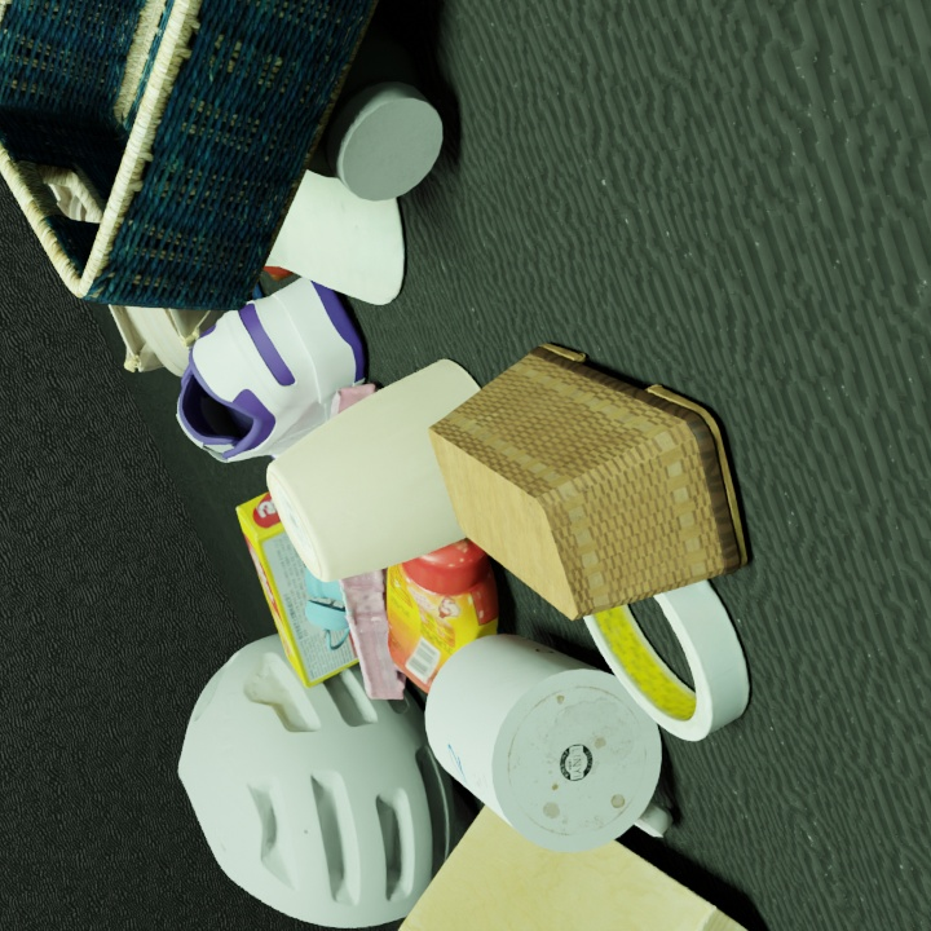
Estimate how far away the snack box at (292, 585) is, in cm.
94.7
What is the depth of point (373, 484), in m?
0.547
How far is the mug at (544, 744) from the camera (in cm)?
58.2
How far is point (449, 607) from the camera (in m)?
0.647
